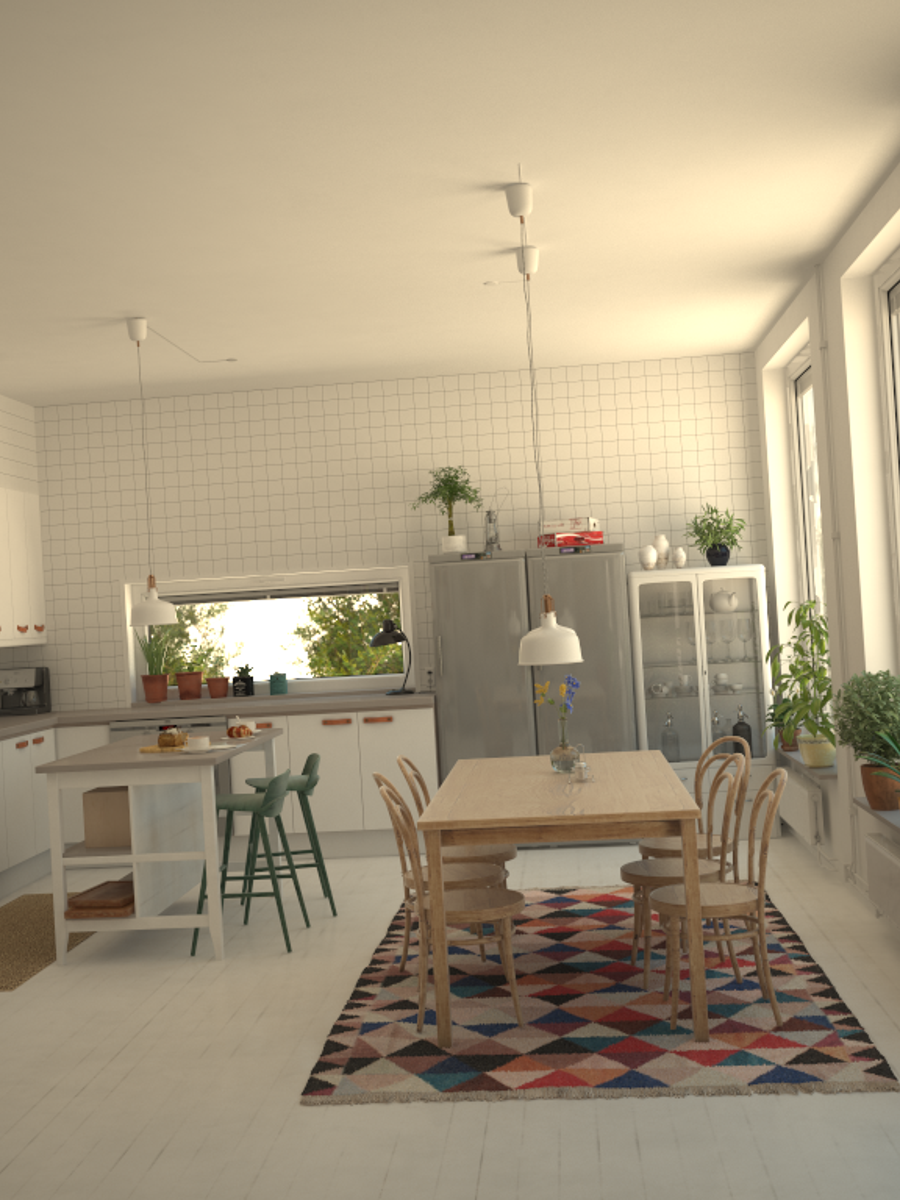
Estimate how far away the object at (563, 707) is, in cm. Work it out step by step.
Endpoints: (565, 677), (567, 772)
Real size ≈ 37.9 cm
Size in pixels = √((567 − 565)² + (772 − 677)²) = 95 px
Focal length ≈ 1390 px
Distance from the camera = focal length × real size / size in pixels = 1390 × 37.9 / 95 = 554.5 cm
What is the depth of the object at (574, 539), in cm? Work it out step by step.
Endpoints: (537, 541), (604, 538)
Real size ≈ 40.4 cm
Size in pixels = √((604 − 537)² + (541 − 538)²) = 67 px
Distance from the camera = focal length × real size / size in pixels = 1390 × 40.4 / 67 = 838.1 cm
